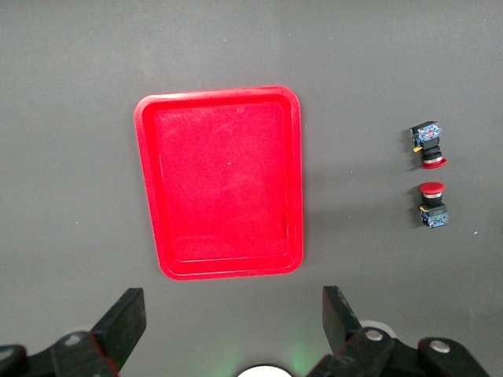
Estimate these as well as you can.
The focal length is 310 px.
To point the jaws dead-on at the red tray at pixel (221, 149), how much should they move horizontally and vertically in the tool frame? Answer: Go 4.7 centimetres left and 10.3 centimetres up.
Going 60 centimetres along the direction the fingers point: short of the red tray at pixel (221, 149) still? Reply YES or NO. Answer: NO
